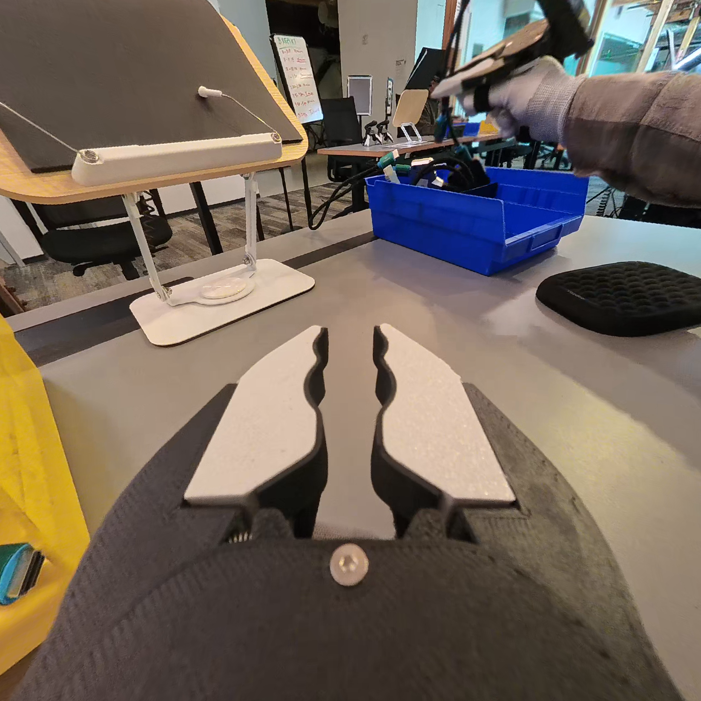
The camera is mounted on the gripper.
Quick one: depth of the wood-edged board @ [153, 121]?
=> The wood-edged board @ [153, 121] sits about 30.4 cm away.
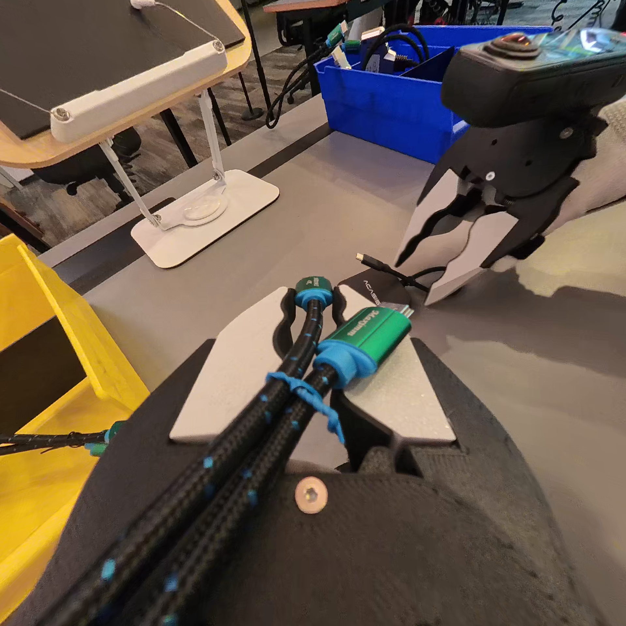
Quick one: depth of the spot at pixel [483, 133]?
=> The spot at pixel [483, 133] sits about 19.7 cm away.
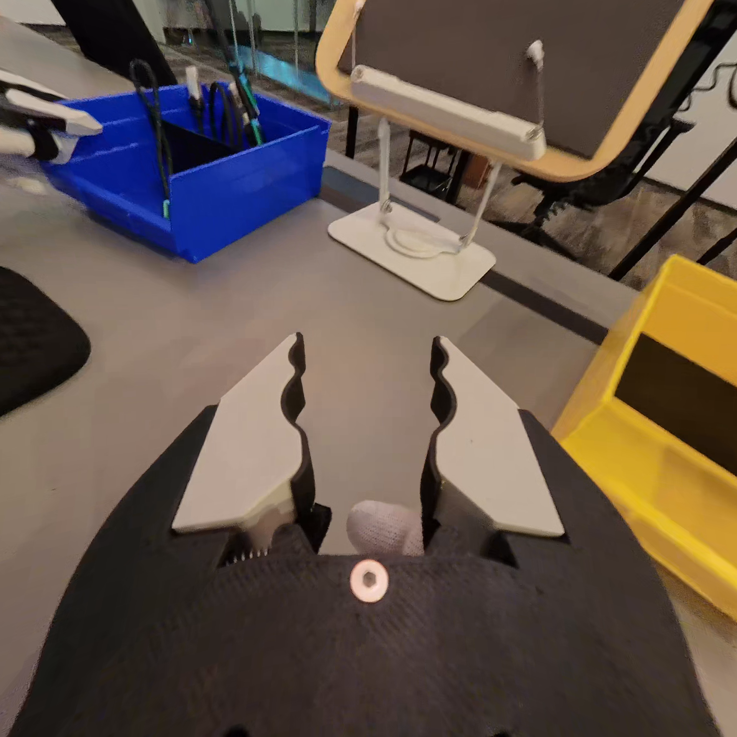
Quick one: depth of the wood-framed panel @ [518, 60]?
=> The wood-framed panel @ [518, 60] sits about 29.7 cm away.
